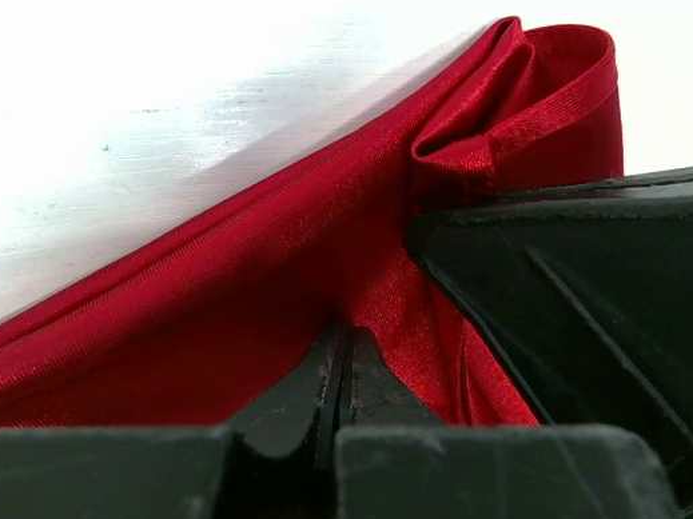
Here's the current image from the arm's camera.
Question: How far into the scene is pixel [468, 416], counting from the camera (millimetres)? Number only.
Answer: 165

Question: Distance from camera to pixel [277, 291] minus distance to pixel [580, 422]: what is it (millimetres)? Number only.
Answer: 24

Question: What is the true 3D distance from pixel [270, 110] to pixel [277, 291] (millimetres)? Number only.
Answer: 42

